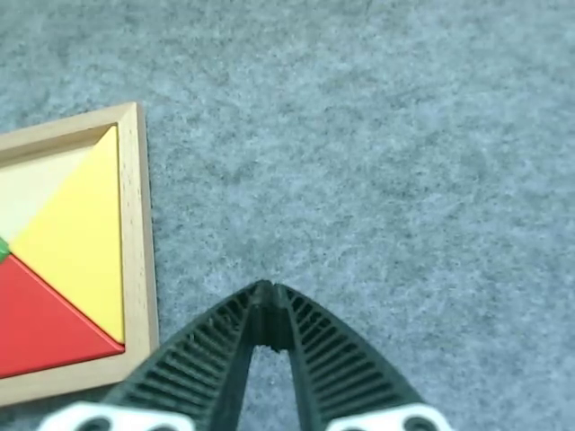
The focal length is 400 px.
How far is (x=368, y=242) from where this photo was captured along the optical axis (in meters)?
0.155

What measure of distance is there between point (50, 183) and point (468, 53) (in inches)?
7.60

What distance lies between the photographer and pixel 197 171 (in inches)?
6.95

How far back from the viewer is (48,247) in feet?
0.536

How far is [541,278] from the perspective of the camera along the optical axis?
0.468ft

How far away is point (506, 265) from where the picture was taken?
146 mm

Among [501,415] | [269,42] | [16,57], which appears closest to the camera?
[501,415]

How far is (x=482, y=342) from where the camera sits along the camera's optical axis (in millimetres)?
139

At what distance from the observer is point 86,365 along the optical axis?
5.73 inches

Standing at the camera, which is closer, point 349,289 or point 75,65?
point 349,289

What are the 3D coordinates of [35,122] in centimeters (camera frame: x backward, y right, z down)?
(-19.9, -12.8, -4.6)

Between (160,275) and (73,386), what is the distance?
48 millimetres

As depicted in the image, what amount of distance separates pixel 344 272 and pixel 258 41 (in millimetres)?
120

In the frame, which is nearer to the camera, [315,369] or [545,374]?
[315,369]

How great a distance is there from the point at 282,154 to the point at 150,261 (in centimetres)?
6.9

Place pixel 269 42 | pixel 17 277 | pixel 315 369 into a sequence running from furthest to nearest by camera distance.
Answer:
pixel 269 42 → pixel 17 277 → pixel 315 369

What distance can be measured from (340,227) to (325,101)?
59mm

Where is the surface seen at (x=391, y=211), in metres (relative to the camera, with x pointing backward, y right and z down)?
(-0.158, 0.036, -0.002)

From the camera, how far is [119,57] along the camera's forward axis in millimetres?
206

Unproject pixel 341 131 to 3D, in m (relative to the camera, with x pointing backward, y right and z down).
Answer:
(-0.173, 0.019, -0.036)

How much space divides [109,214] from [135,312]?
4.3 centimetres

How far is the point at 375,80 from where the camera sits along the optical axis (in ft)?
0.590

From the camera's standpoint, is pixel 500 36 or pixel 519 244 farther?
pixel 500 36
